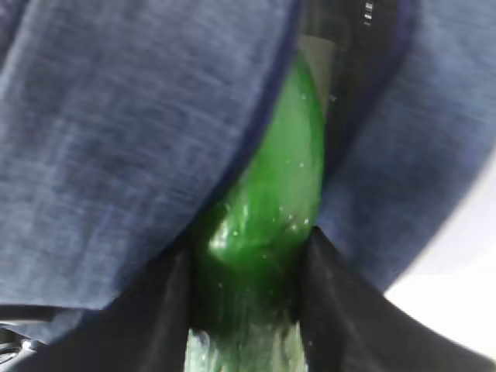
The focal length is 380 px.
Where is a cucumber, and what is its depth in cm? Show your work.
Pixel: (249, 239)
Edges: (212, 209), (313, 220)
Apparent size = √((313 − 212)² + (220 − 209)²) = 102 px
Actual size ≈ 2.6 cm
Distance = focal length × actual size ÷ apparent size = 380 × 2.6 ÷ 102 = 9.7 cm
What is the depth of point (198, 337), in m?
0.100
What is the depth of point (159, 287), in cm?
8.2
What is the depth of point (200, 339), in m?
0.099
